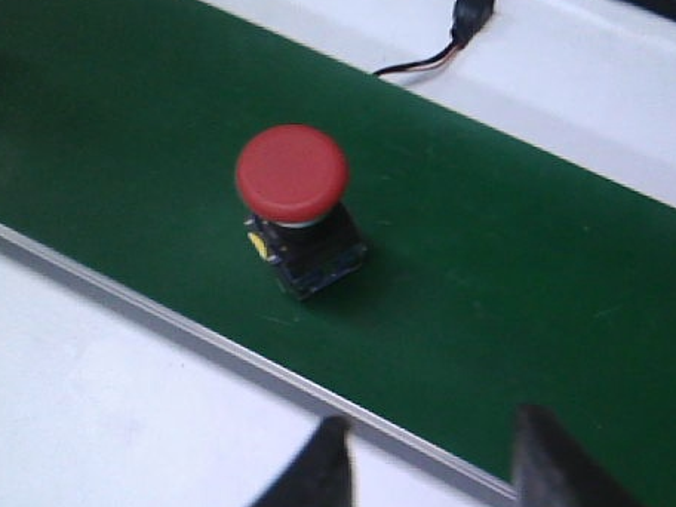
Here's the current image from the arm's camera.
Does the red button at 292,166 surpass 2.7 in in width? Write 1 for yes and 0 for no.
0
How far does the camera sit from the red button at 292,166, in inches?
9.0 in
